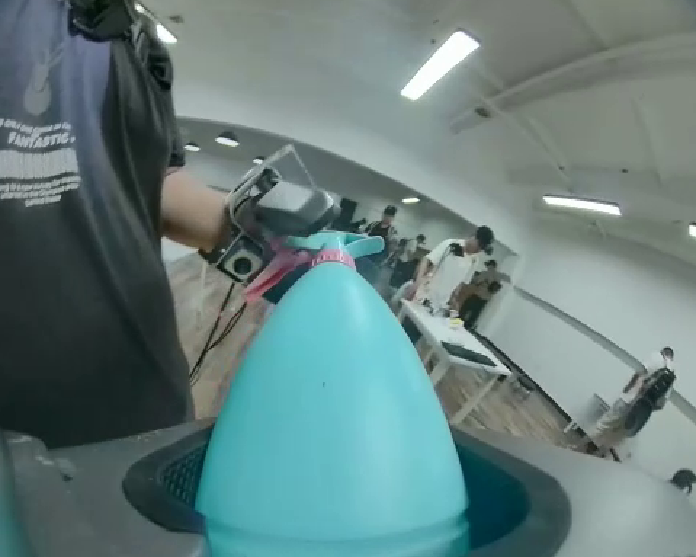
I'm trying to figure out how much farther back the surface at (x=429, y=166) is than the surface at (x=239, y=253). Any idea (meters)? 3.67 m
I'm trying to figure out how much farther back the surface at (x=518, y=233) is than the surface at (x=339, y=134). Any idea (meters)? 0.86 m
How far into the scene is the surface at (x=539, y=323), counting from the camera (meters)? 3.81 m
